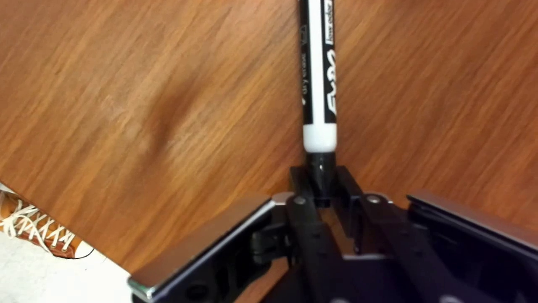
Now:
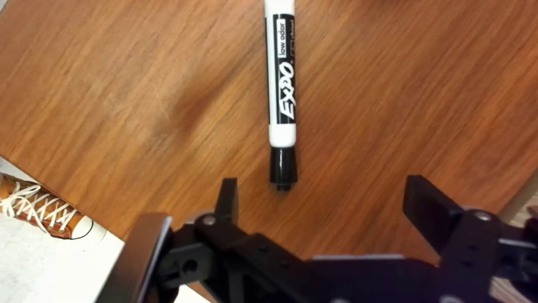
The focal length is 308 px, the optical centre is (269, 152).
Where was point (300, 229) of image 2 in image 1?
hidden
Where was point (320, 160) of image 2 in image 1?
[354, 169]
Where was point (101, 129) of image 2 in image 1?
[97, 136]
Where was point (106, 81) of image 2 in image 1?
[103, 81]
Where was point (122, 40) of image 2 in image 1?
[122, 33]
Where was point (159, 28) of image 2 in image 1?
[165, 19]
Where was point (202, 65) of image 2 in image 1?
[215, 60]
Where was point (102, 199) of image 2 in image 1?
[98, 218]
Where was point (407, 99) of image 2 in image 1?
[456, 96]
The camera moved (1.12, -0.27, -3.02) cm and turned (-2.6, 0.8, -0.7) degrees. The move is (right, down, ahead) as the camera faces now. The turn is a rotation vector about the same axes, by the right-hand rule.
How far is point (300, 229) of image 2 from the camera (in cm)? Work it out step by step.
In image 1: hidden, so can't triangulate
Depth ≈ 21.0 cm
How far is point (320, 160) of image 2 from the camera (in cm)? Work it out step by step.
In image 1: (354, 169)
Lens distortion: small
With the camera's turn undone = (354, 169) rotated by (2.6, -0.8, 0.7) degrees = (349, 156)
Parallax in x = 349 − 320 = 29 px
Pixels from centre = 349 − 269 = 80 px
Depth = (focal length × move right − pixels from centre × move ahead) / parallax = (308 × 1.12 − 80 × (-3.02)) / 29 = (344.96 − (-241.6)) / 29 = 586.56 / 29 = 20.2 cm
